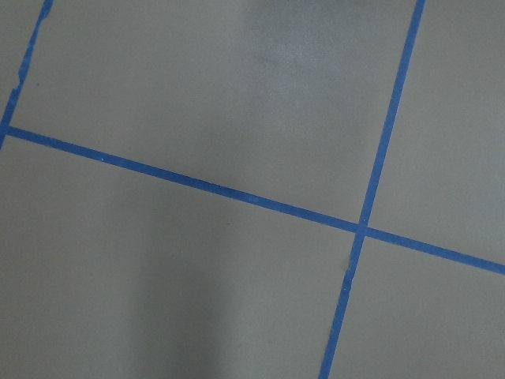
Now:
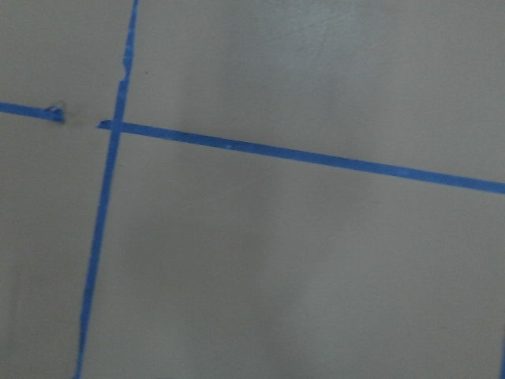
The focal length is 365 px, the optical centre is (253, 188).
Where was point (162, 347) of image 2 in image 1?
[13, 338]
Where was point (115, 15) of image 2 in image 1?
[18, 31]
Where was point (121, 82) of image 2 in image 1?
[13, 90]
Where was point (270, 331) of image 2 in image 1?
[116, 332]
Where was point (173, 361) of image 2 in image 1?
[21, 352]
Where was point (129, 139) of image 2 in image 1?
[11, 142]
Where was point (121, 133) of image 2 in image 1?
[6, 136]
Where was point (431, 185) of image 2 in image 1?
[277, 214]
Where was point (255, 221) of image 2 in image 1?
[116, 229]
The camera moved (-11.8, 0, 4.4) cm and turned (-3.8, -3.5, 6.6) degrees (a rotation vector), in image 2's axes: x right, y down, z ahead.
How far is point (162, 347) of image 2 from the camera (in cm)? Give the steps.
Match in image 1: (13, 338)
Lens distortion: small
With the camera's turn undone = (13, 338) rotated by (3.8, 3.5, -6.6) degrees = (65, 329)
Parallax in x = 65 - 162 = -97 px
Pixels from centre = 65 - 253 = -188 px
Depth = (focal length * move right - pixels from centre * move ahead) / parallax = (365 * (-11.8) - (-188) * 4.4) / (-97) = (-4307 - (-827.2)) / (-97) = -3479.8 / (-97) = 35.9 cm
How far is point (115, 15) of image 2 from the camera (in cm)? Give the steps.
Match in image 1: (18, 31)
Lens distortion: small
With the camera's turn undone = (18, 31) rotated by (3.8, 3.5, -6.6) degrees = (25, 35)
Parallax in x = 25 - 115 = -90 px
Pixels from centre = 25 - 253 = -228 px
Depth = (focal length * move right - pixels from centre * move ahead) / parallax = (365 * (-11.8) - (-228) * 4.4) / (-90) = (-4307 - (-1003.2)) / (-90) = -3303.8 / (-90) = 36.7 cm
